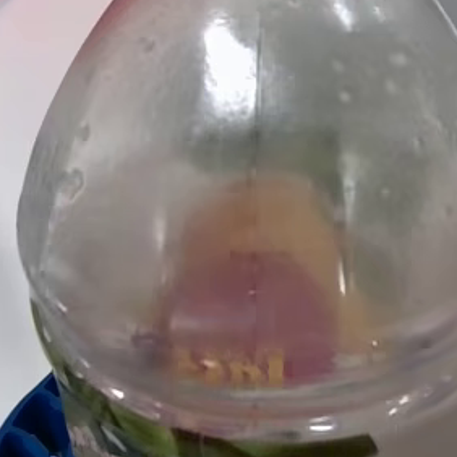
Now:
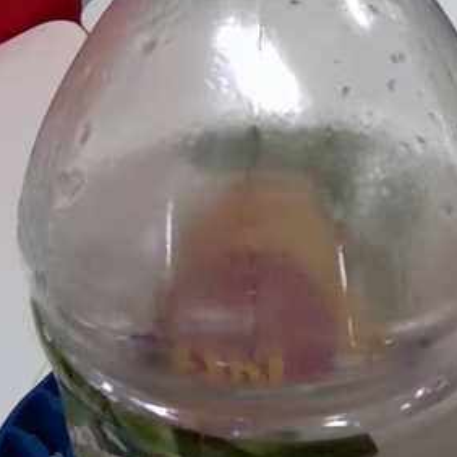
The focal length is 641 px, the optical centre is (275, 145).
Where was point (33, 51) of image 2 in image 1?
out of view
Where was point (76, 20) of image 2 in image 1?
out of view
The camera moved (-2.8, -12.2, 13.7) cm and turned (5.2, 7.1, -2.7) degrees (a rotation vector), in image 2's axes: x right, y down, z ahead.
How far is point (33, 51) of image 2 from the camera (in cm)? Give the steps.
In image 1: out of view, so can't triangulate
Estimated depth ≈ 69.5 cm
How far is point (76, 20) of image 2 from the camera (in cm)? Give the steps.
In image 1: out of view, so can't triangulate
Estimated depth ≈ 77.1 cm
